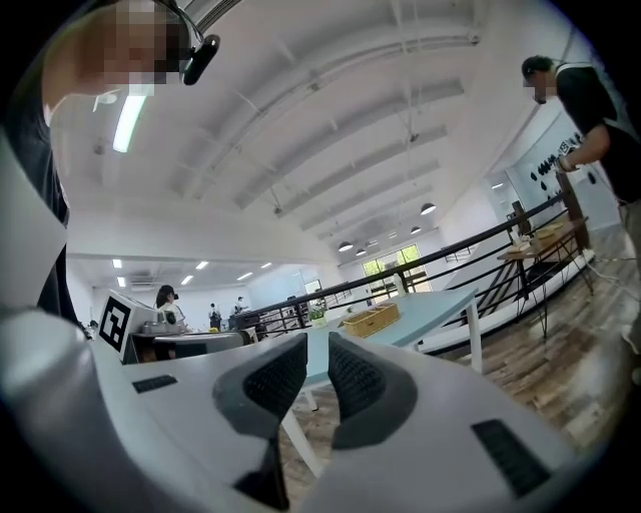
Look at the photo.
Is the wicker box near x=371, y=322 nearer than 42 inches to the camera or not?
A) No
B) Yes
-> B)
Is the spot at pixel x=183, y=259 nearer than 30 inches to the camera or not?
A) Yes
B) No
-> B)
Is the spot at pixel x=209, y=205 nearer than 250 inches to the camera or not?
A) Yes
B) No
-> A)
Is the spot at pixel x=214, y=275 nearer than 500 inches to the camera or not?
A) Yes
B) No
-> A)
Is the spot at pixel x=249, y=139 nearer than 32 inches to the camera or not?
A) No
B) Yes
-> A)
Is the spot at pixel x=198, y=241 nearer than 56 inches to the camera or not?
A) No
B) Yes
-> A)
